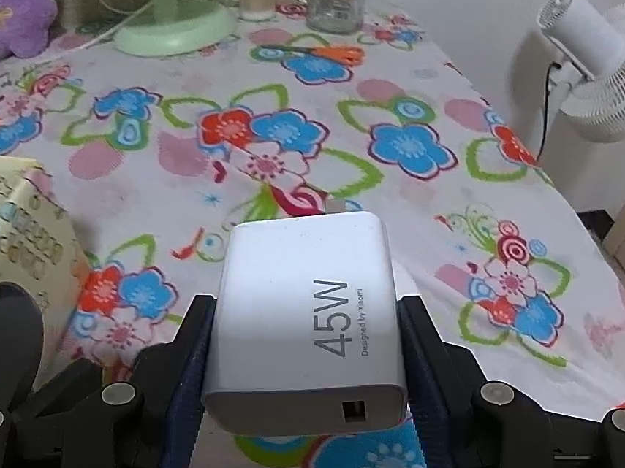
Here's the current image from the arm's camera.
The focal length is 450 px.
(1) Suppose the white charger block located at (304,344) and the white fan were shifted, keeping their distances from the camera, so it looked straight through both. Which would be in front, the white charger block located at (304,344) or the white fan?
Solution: the white charger block
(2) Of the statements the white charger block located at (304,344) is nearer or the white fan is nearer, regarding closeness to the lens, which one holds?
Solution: the white charger block is nearer
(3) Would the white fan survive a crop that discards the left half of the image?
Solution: yes
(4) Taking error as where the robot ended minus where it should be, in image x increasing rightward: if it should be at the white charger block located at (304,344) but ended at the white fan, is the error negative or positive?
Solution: positive
